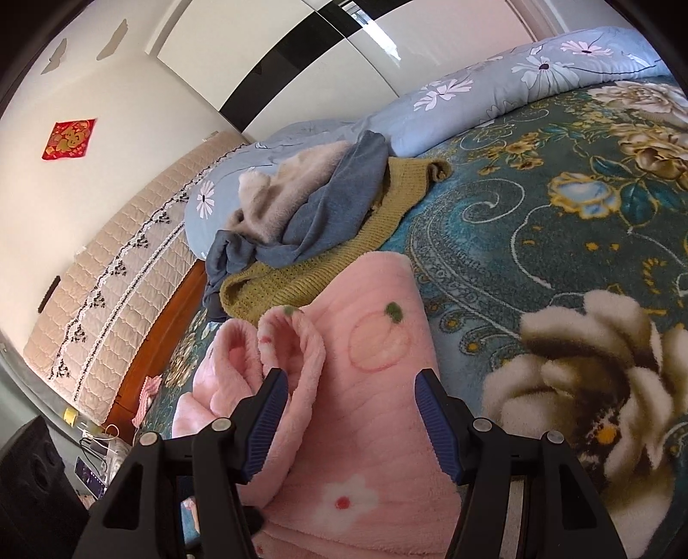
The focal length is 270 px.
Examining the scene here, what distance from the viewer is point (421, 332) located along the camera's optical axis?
156mm

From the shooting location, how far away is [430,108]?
451 millimetres

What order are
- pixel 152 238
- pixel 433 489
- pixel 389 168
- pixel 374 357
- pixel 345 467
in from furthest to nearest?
pixel 152 238
pixel 389 168
pixel 374 357
pixel 345 467
pixel 433 489

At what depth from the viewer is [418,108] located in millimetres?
504

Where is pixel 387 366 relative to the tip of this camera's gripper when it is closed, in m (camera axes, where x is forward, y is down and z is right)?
(0.016, 0.000, 0.022)

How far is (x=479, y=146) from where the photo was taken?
12.72 inches

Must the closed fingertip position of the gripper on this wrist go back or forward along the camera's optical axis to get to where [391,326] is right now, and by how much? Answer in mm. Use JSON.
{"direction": "forward", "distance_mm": 32}

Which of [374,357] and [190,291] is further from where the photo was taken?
[190,291]

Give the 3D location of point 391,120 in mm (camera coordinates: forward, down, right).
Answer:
(568, -479, 117)

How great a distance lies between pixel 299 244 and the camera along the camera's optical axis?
0.368m

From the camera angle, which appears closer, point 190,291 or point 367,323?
point 367,323

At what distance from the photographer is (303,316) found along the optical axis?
183mm

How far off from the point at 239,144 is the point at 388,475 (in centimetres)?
190.0

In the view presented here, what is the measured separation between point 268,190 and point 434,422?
0.446 meters

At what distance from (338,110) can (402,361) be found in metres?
1.789

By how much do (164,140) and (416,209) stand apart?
1.773m

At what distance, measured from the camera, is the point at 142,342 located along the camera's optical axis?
796mm

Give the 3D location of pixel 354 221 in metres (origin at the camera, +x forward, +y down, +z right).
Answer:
(0.366, -0.115, 0.010)

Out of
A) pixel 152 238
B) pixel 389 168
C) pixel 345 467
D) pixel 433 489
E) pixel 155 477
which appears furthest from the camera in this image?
pixel 152 238

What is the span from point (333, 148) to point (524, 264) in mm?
462

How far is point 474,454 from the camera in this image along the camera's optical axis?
63 mm

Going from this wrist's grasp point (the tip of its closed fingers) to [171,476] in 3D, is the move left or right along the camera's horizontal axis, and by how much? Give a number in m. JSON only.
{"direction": "left", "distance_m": 0.059}

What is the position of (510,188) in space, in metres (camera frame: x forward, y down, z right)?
(0.225, -0.121, 0.175)

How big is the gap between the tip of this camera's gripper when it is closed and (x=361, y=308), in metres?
0.061

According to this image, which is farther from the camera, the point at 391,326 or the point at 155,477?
the point at 391,326

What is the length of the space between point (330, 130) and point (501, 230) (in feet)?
3.554

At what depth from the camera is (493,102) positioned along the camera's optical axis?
1.042 ft
